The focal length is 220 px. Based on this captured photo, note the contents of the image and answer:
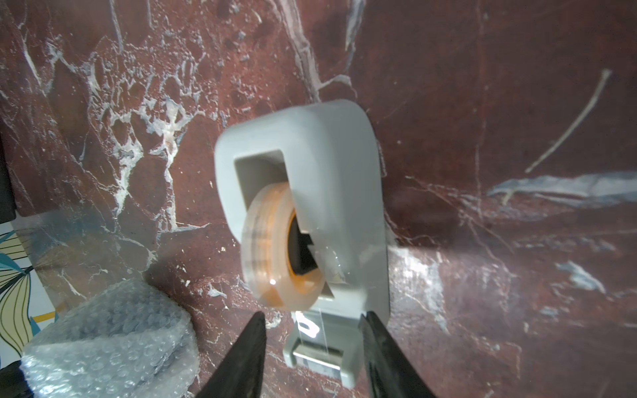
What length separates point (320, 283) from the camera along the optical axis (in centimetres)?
8.8

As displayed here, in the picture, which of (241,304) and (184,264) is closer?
(241,304)

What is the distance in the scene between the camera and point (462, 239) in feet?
0.334

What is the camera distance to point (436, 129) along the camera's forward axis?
0.309 feet

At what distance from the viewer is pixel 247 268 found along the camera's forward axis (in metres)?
0.076

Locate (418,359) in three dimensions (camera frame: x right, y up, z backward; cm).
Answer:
(6.1, -8.9, -13.0)

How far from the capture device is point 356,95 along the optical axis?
104mm

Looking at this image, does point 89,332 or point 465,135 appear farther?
point 89,332

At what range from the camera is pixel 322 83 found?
110 millimetres

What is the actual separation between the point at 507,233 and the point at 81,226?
0.456 meters

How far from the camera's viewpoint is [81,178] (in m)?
0.264

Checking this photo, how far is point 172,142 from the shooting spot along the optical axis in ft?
0.565

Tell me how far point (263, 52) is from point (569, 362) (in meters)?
0.196

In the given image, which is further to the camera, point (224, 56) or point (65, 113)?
point (65, 113)

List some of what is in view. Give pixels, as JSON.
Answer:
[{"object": "grey tape dispenser", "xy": [337, 172]}]

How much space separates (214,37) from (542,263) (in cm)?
19.1

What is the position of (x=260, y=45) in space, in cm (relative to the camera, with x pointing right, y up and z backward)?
(-2.8, 7.4, -11.8)

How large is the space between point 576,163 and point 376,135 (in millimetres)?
71
